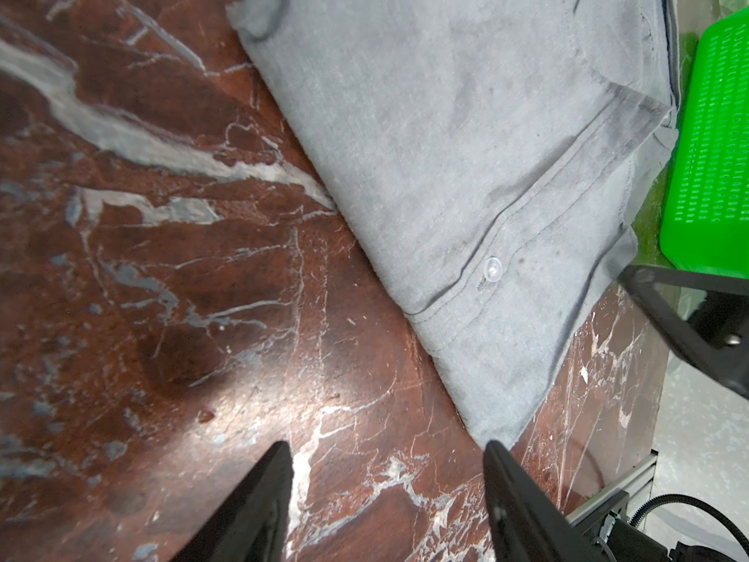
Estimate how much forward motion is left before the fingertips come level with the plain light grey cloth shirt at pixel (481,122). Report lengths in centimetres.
9.6 cm
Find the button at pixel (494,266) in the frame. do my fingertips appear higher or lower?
lower
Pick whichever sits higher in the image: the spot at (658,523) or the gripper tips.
the gripper tips
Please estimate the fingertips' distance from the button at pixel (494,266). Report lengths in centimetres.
10.5 cm
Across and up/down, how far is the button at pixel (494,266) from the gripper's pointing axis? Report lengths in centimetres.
right by 5.6 cm / up by 2.1 cm
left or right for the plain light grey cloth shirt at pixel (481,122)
right
